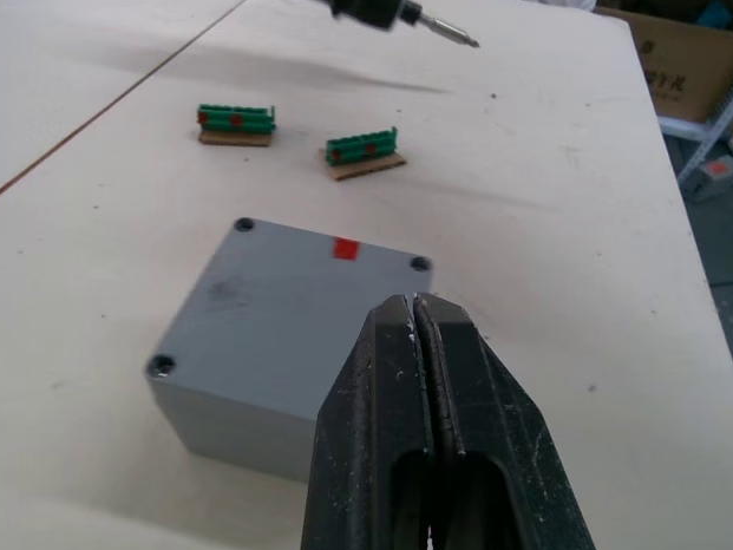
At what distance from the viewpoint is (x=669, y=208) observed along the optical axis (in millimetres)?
309

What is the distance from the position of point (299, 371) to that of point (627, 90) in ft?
1.365

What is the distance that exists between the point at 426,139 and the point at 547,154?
89 mm

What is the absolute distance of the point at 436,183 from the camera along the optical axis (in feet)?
0.964

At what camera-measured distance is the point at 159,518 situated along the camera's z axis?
15.9 centimetres

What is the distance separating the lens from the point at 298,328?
0.147 meters

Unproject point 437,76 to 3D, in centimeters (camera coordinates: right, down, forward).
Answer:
(5.8, -16.4, 38.0)

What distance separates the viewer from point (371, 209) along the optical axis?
270 mm

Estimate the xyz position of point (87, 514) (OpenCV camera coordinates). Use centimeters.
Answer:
(-9.6, 8.2, 15.8)

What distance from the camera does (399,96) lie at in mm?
354

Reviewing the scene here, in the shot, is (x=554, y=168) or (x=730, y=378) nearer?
(x=730, y=378)

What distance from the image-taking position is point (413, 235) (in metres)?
0.262

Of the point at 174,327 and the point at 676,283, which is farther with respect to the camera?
the point at 676,283

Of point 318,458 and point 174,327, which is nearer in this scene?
point 318,458

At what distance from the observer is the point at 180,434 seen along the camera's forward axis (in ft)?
0.511

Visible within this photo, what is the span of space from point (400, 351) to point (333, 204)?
0.677 feet

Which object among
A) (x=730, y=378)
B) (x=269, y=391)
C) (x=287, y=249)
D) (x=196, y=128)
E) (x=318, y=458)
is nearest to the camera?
(x=318, y=458)

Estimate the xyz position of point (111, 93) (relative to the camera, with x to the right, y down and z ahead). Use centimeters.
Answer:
(-17.7, -12.6, 31.8)

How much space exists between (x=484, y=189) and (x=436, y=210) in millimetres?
42

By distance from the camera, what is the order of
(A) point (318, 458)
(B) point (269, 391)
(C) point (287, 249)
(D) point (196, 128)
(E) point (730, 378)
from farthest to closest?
(D) point (196, 128) > (E) point (730, 378) > (C) point (287, 249) > (B) point (269, 391) > (A) point (318, 458)

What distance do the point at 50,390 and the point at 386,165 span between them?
0.686ft

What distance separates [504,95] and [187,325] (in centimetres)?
33.0

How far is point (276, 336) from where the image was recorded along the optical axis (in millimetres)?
143
